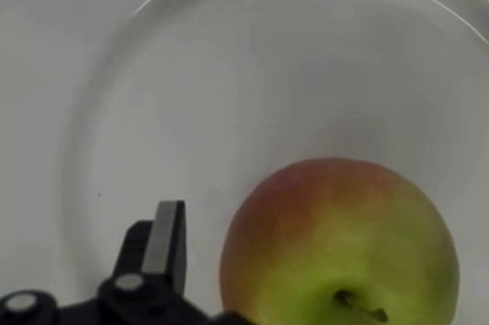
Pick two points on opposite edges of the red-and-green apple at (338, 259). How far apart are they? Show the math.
Real size ≈ 6.4 cm
Endpoints: (218, 264), (456, 255)
Size in pixels = √((456 − 218)² + (264 − 255)²) = 238 px
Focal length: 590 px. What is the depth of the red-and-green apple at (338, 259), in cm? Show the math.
Distance from the camera = focal length × real size ÷ size in pixels = 590 × 6.4 ÷ 238 = 15.9 cm
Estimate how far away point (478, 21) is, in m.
0.203
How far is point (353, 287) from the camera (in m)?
0.148
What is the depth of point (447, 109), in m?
0.209
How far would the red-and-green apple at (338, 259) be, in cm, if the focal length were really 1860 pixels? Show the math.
Distance from the camera = focal length × real size ÷ size in pixels = 1860 × 6.4 ÷ 238 = 50.0 cm
